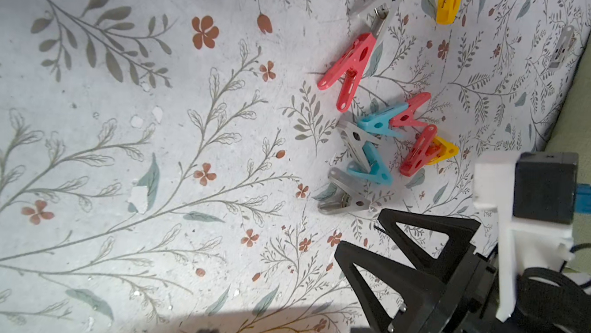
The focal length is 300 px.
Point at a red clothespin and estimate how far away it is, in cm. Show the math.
Location: (425, 150)
Endpoints: (409, 176), (437, 132)
Size in pixels = sqrt((437 - 409)**2 + (176 - 132)**2) = 52 px
True size ~ 5.2 cm
Depth = focal length * true size / size in pixels = 300 * 5.2 / 52 = 30.0 cm
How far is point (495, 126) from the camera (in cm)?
39.7
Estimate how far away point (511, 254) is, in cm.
16.3
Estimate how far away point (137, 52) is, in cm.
15.4
